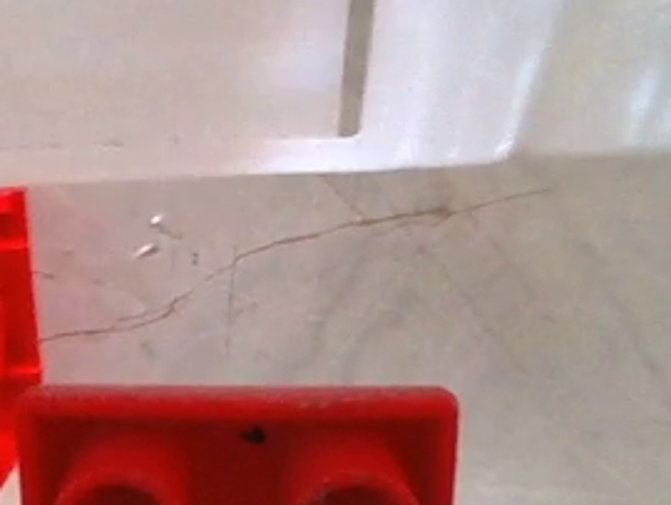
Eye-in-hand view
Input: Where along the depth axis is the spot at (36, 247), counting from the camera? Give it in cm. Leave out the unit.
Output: 12.0
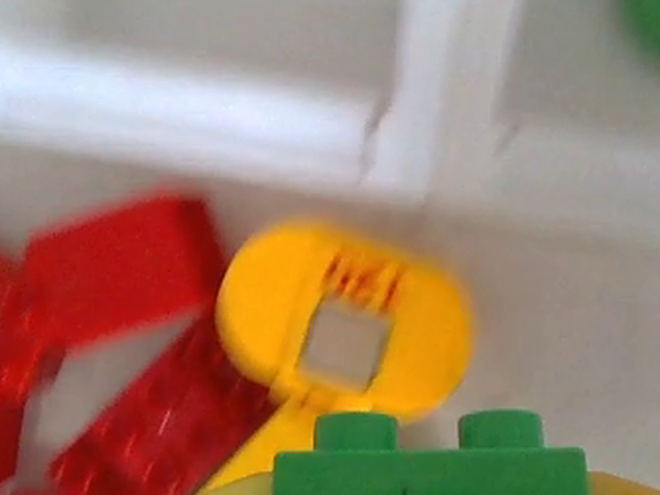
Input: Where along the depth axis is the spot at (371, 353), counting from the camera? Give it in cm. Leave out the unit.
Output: 19.0
